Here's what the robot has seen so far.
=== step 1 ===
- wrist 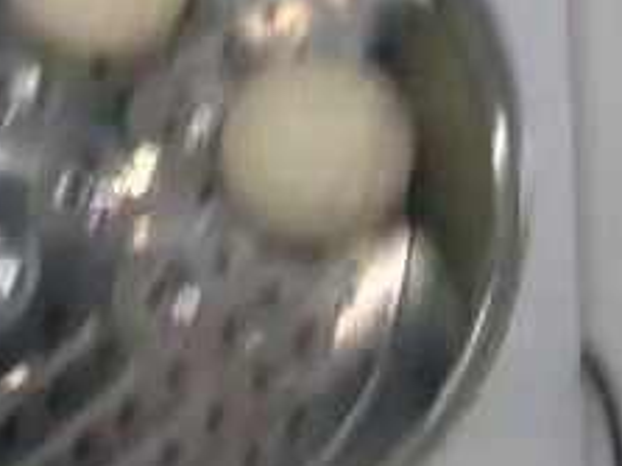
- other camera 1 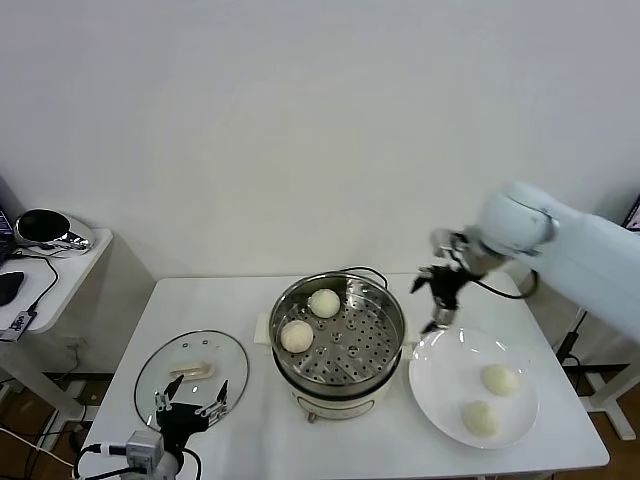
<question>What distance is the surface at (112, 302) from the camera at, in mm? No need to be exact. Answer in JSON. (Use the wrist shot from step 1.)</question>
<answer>{"value_mm": 348}</answer>
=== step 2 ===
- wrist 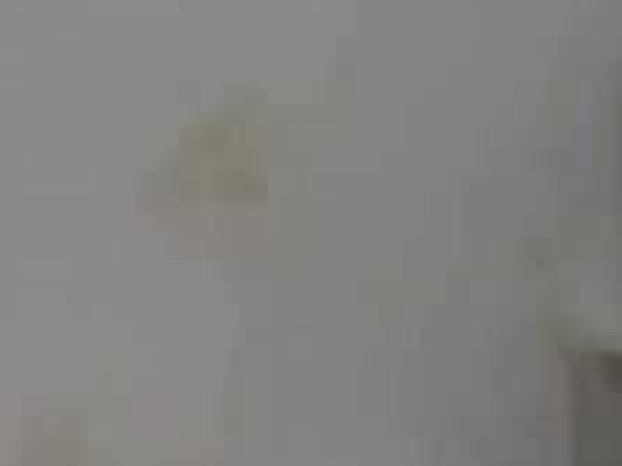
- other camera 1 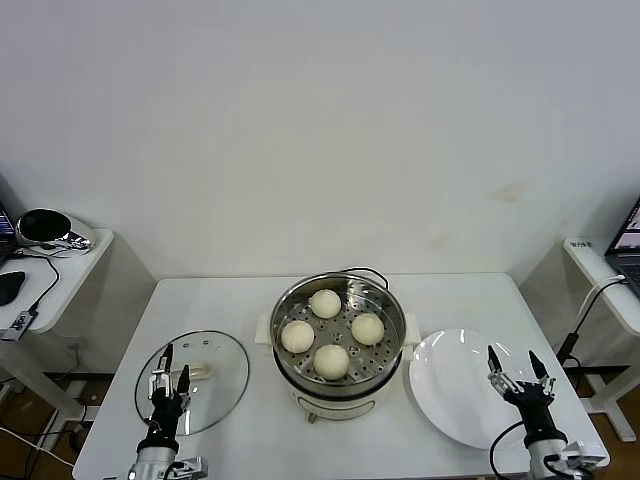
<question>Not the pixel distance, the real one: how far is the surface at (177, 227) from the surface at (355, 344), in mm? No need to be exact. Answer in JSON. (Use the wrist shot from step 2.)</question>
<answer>{"value_mm": 153}</answer>
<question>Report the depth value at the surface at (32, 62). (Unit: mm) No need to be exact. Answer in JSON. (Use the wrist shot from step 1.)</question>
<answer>{"value_mm": 361}</answer>
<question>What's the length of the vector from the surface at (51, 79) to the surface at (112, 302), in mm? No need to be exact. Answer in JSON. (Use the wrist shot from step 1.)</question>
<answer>{"value_mm": 93}</answer>
